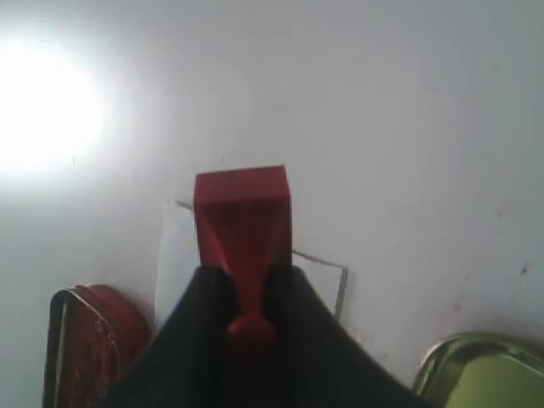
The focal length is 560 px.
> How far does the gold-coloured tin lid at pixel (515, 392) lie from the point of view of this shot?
18.1 centimeters
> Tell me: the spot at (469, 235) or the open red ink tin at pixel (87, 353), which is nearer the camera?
the spot at (469, 235)
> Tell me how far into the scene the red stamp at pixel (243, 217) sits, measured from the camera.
11.2 centimeters
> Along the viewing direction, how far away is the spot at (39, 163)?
38.7 centimeters
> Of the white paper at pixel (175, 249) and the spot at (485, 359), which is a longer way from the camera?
the white paper at pixel (175, 249)
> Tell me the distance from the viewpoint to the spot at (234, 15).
25.4 centimeters
